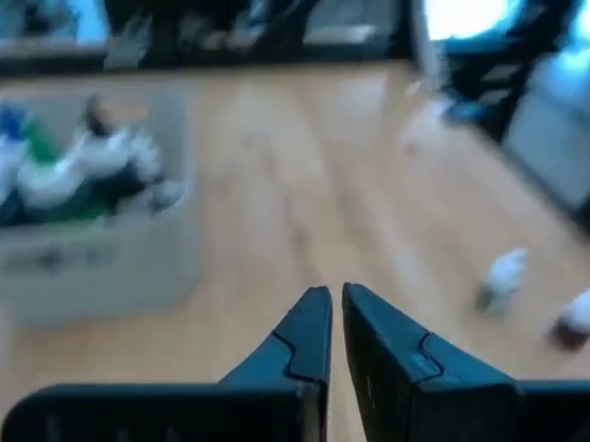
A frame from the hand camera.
For the small bottle located at (507, 270) to be centred across the width of the image, it must move to the left.
The green bottle located at (55, 192) is, relative to the gripper in this image, on the left.
The way the small bottle located at (507, 270) must go, vertically in the frame, to land at the green bottle located at (55, 192) is up.
